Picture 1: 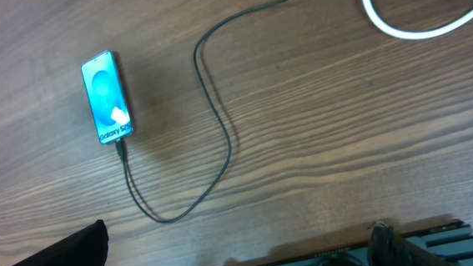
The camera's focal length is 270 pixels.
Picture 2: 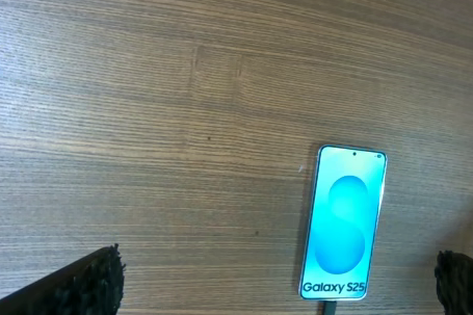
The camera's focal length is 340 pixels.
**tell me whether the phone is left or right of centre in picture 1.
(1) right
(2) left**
2

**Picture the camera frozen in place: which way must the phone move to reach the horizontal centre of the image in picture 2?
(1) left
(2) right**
1

